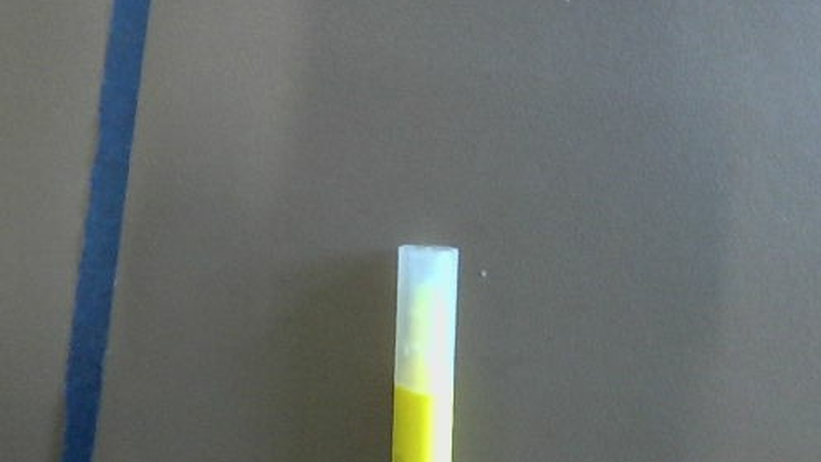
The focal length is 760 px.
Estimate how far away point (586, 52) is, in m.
0.21
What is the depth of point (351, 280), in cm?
20.6
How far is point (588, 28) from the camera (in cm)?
20.7
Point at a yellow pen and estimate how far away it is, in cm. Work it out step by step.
Position in the image: (421, 414)
Opposite edges: (395, 404), (453, 406)
Size in the image = √((453 − 395)² + (406 − 404)²) = 58 px
True size ≈ 1.5 cm
Distance = focal length × true size ÷ size in the image = 760 × 1.5 ÷ 58 = 19.7 cm
